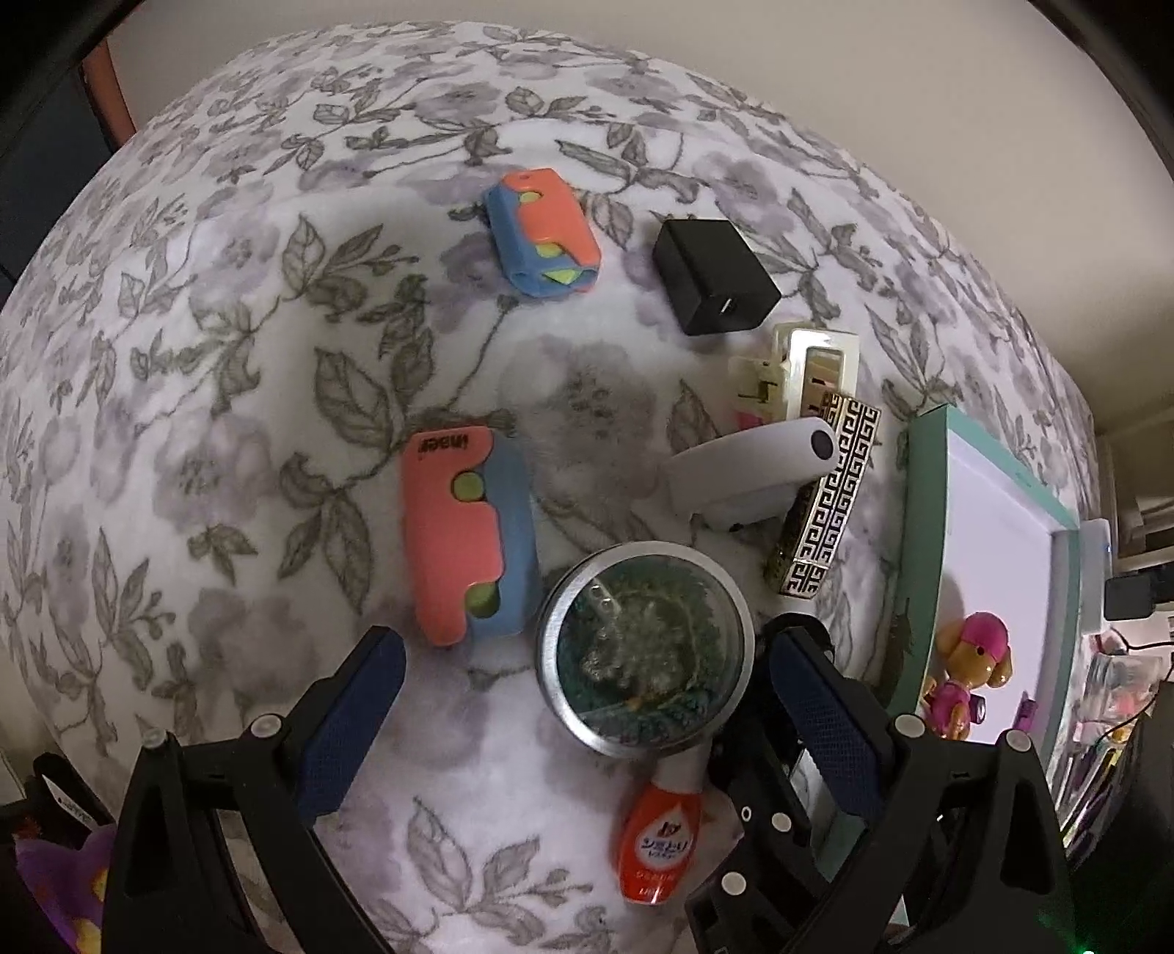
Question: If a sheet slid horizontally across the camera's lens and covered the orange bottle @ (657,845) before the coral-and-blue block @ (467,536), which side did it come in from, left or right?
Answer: right

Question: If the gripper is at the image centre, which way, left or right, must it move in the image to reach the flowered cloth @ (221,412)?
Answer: left

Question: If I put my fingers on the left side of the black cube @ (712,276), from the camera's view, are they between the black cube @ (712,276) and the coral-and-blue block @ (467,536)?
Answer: yes

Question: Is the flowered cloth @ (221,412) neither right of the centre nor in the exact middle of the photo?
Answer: yes

